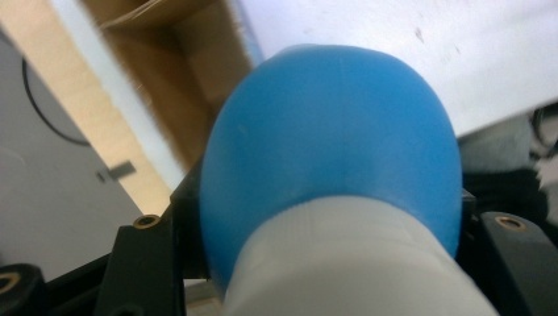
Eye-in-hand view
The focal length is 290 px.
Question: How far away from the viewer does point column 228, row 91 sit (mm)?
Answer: Roughly 390 mm

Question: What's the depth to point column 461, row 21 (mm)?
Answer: Roughly 360 mm

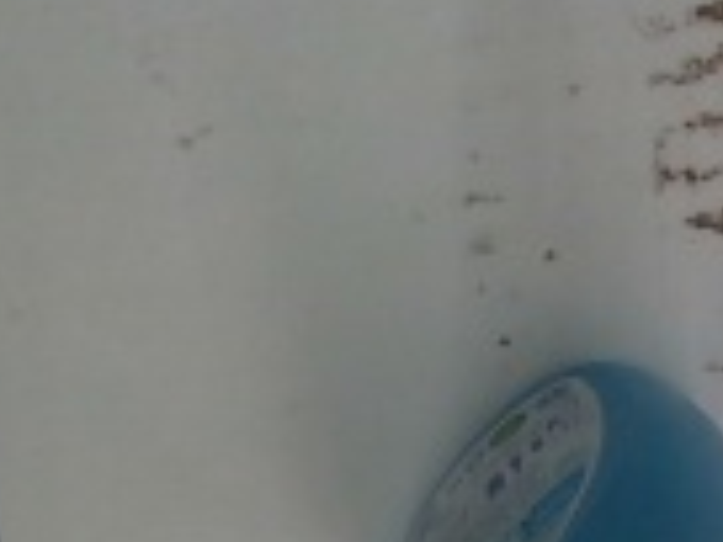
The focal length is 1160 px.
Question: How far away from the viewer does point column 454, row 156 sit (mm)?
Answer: Roughly 257 mm

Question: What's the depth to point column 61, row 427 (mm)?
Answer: Roughly 271 mm

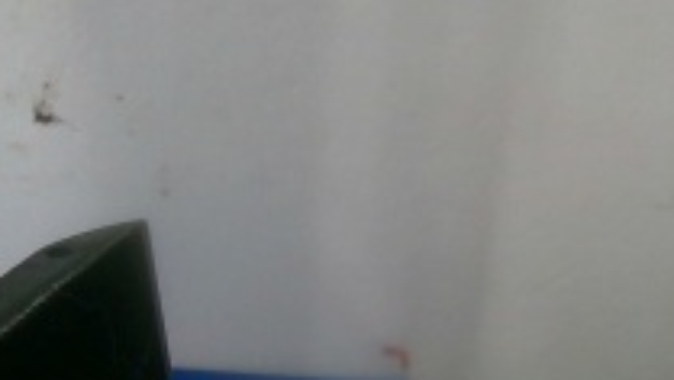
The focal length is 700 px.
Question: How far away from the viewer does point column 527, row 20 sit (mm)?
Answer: Roughly 204 mm

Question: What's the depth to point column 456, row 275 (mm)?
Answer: Roughly 228 mm

